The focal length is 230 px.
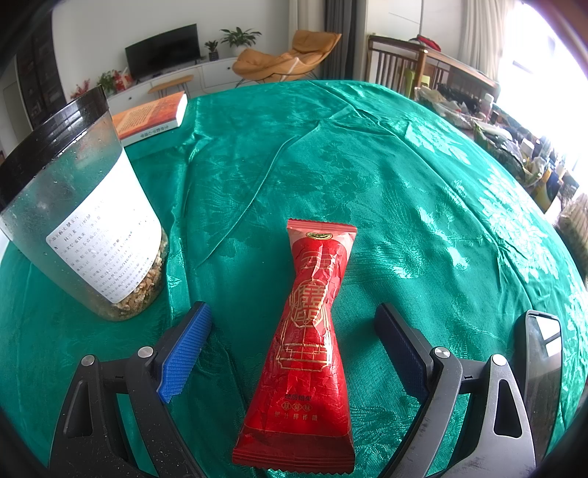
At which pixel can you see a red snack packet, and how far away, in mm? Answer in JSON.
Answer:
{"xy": [309, 331], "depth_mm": 78}

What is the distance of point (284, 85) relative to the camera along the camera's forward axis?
383 millimetres

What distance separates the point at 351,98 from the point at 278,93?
5.22 inches

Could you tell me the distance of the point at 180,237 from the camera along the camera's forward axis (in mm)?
147

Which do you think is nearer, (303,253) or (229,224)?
(303,253)

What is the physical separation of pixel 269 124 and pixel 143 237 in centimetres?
21.7

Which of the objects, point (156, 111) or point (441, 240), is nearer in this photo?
point (441, 240)

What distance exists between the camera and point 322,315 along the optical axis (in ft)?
0.278

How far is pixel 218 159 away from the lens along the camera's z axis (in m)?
0.207

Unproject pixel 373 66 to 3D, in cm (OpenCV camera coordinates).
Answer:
(78.4, -167.6, 156.5)

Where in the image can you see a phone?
[540, 353]

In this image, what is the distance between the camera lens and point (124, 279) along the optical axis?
0.094m

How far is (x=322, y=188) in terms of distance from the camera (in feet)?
0.579

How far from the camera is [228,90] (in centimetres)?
38.1

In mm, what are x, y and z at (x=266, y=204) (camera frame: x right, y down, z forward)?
(-18, -29, 166)

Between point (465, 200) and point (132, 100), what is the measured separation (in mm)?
2996

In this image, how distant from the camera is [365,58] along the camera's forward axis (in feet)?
5.186

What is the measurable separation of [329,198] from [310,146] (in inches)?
3.23

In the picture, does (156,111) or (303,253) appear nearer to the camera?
(303,253)
